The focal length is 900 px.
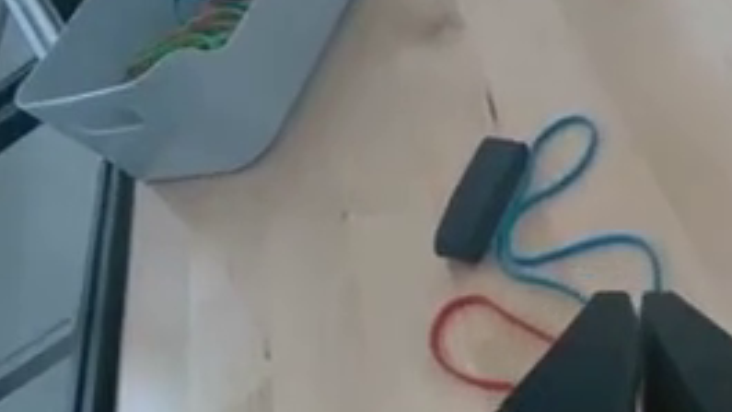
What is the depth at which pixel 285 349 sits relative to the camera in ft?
1.362

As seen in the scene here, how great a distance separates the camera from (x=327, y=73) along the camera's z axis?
0.543m

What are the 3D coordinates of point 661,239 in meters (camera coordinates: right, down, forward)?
(0.109, 0.012, 0.321)

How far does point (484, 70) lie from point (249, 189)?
14.9cm

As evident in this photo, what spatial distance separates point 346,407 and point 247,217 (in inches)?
6.27

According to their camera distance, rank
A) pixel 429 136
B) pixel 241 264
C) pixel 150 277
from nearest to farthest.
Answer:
pixel 429 136, pixel 241 264, pixel 150 277

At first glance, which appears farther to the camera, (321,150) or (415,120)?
(321,150)

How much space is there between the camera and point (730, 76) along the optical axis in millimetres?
347

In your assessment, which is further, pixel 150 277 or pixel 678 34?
pixel 150 277

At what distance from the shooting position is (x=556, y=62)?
0.420 metres

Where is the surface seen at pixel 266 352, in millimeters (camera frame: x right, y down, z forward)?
(-42, 66, 422)

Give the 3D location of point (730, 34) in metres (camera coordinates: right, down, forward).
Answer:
(0.155, -0.074, 0.361)

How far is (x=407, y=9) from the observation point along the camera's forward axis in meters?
0.532

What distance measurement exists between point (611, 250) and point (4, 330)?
2.281m

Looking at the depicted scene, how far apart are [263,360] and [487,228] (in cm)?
12.2

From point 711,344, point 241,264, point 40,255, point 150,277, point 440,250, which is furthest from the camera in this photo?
point 40,255

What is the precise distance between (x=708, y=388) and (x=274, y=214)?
16.48 inches

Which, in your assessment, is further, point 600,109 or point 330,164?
point 330,164

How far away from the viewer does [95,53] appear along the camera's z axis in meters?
0.586

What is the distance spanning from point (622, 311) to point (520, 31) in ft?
1.228

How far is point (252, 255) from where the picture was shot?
475mm

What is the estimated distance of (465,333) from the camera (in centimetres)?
35.4

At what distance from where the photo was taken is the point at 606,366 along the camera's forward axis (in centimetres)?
7.9
